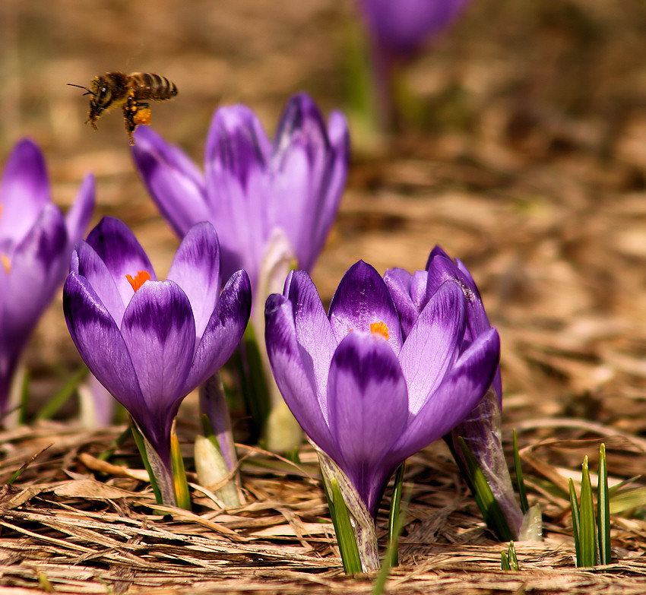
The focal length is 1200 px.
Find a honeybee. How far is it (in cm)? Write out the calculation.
Pixel: (127, 96)
Edge pixels: (68, 84), (176, 90)
Size in pixels = sqrt((176 - 68)^2 + (90 - 84)^2) = 108 px
True size ≈ 1.7 cm
Depth = focal length * true size / size in pixels = 1200 * 1.7 / 108 = 18.9 cm
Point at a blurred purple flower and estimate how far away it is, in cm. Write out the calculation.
Pixel: (475, 326)
Edge pixels: (429, 255), (516, 536)
Size in pixels = sqrt((516 - 429)^2 + (536 - 255)^2) = 294 px
True size ≈ 4.2 cm
Depth = focal length * true size / size in pixels = 1200 * 4.2 / 294 = 17.1 cm
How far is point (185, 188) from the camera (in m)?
0.20
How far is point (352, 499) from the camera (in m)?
0.16
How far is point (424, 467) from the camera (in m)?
0.20
